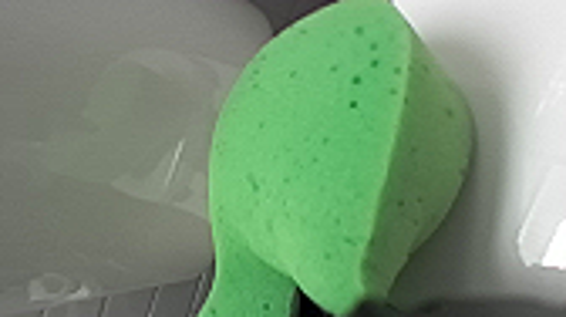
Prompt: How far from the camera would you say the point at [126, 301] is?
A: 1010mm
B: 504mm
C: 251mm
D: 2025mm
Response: B: 504mm

